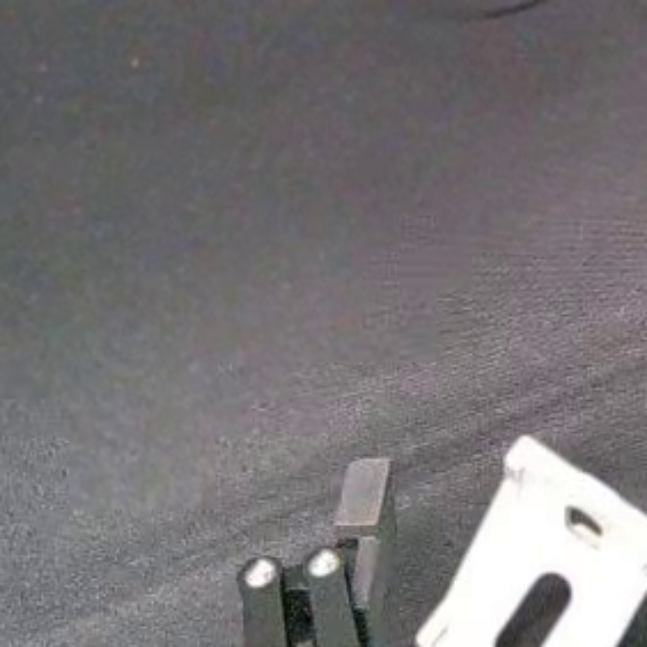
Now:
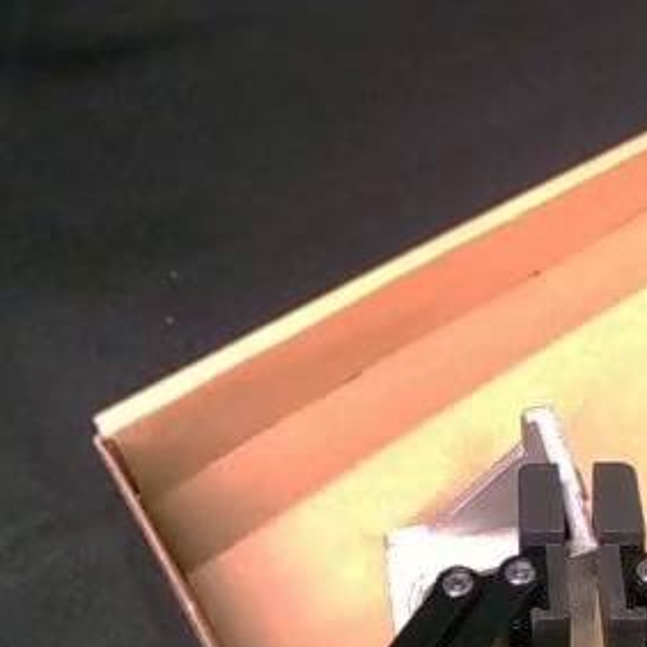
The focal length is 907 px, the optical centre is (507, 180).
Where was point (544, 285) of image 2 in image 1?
out of view
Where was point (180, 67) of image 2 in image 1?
out of view
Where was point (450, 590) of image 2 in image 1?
on the gripper
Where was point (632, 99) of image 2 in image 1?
out of view
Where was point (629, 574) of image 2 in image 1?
on the gripper
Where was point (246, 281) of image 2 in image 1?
out of view
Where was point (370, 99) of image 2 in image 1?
out of view
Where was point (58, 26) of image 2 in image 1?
out of view
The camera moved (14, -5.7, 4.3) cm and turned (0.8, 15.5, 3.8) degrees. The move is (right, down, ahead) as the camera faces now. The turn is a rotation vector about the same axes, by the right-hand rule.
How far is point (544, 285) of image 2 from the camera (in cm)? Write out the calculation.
Match in image 1: out of view, so can't triangulate
Depth ≈ 28.3 cm
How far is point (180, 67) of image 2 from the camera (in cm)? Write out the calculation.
Match in image 1: out of view, so can't triangulate
Depth ≈ 31.8 cm
